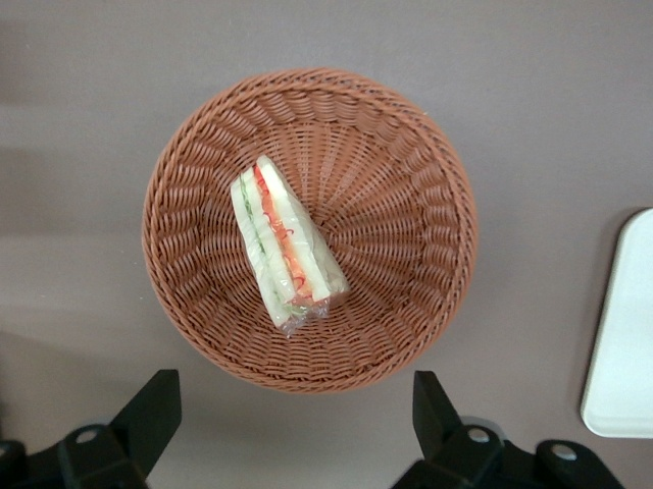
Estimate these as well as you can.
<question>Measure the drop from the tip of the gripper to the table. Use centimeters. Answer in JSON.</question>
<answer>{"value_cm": 24.6}</answer>
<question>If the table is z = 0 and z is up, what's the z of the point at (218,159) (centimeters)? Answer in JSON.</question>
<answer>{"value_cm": 2.1}</answer>
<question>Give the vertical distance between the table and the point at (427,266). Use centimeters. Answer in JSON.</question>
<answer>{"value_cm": 2.2}</answer>
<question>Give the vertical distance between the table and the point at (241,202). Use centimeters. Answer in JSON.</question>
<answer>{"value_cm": 5.3}</answer>
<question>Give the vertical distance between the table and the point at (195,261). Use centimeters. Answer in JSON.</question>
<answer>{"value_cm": 2.1}</answer>
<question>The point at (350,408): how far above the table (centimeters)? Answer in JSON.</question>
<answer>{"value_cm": 0.0}</answer>
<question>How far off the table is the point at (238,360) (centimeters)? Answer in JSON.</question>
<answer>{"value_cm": 5.0}</answer>
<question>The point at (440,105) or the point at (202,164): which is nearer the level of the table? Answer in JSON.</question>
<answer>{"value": "point at (440,105)"}</answer>
